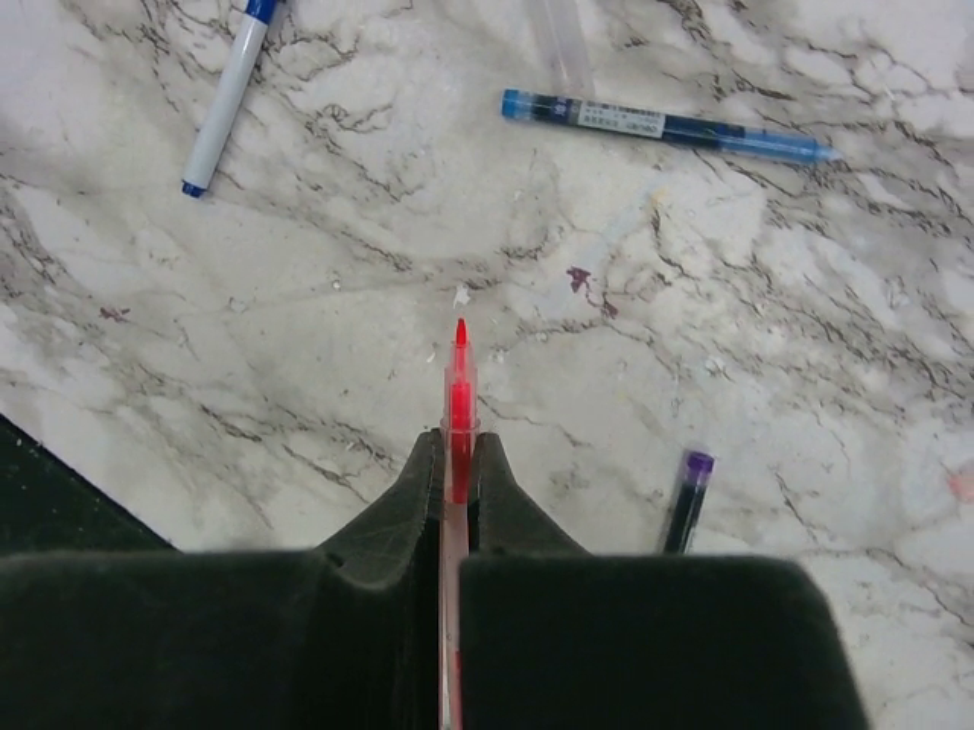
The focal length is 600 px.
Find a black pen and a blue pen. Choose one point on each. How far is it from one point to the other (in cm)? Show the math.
Black pen: at (697, 467), depth ≈ 23.1 cm
Blue pen: at (522, 105), depth ≈ 21.3 cm
Gap across the image ≈ 14.9 cm
Depth gap = 23.1 - 21.3 = 1.8 cm
Straight-line distance = √(gap across the image² + depth gap²) = √(14.9² + 1.8²) = 15.0 cm
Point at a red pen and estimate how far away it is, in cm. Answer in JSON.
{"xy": [458, 425], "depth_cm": 13.8}
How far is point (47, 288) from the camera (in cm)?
25.8
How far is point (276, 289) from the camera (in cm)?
24.5
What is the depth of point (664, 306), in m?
0.227
